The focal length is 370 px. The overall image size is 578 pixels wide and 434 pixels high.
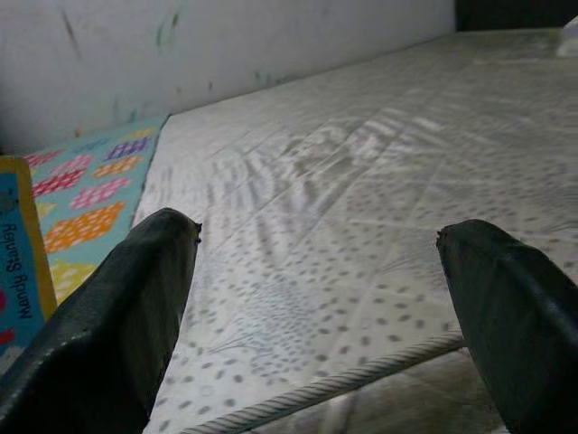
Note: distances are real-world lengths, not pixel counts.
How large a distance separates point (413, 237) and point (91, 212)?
54.1 cm

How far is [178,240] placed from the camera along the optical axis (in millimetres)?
90

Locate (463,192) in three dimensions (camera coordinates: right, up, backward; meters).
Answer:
(0.190, 0.024, -0.394)

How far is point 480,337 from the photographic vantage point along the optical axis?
0.274 ft

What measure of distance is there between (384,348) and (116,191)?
1.981 ft

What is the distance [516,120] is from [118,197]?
66.5 centimetres

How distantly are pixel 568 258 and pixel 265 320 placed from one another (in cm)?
23.7

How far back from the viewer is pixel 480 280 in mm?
82

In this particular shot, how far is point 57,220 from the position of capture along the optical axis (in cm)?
64.3

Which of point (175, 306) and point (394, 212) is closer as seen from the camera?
point (175, 306)

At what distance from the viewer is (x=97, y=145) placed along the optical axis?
109.4cm

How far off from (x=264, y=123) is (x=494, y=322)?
853 millimetres

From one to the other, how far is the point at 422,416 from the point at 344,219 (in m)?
0.21

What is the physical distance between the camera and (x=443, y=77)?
2.875ft

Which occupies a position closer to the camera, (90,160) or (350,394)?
(350,394)

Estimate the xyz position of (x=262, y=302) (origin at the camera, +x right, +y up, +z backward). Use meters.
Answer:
(-0.022, -0.076, -0.318)

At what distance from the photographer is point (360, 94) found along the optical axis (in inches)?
36.12

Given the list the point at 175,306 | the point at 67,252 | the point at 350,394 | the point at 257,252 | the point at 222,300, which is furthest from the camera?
the point at 67,252

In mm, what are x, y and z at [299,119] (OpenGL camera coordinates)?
(26, 217, -842)

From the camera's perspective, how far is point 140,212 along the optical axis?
58.2cm

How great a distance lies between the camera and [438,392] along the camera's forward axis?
229 millimetres

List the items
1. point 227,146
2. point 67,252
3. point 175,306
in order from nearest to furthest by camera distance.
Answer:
point 175,306 → point 67,252 → point 227,146

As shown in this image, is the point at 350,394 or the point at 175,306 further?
the point at 350,394
